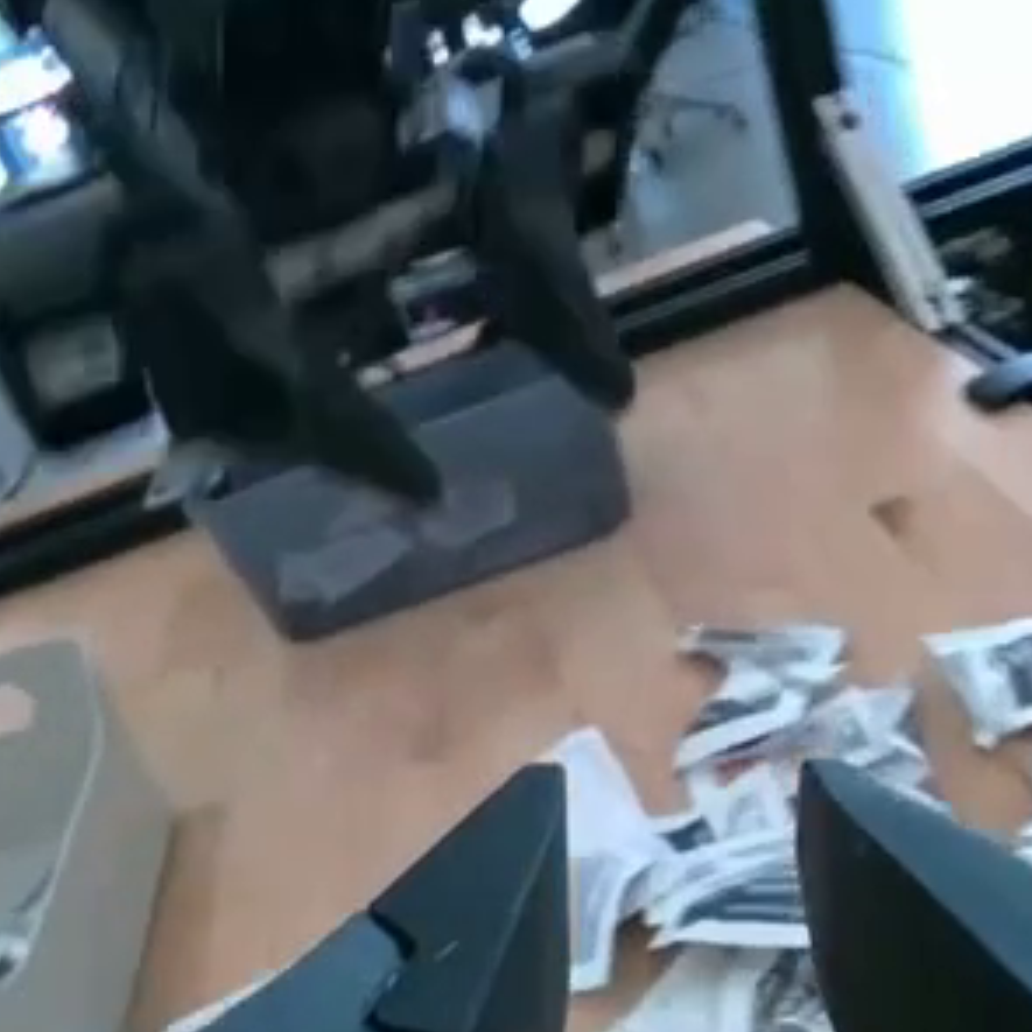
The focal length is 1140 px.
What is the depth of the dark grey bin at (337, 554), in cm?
49.6
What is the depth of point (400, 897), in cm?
7.7
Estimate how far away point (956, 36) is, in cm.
364.9
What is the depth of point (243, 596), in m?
0.579
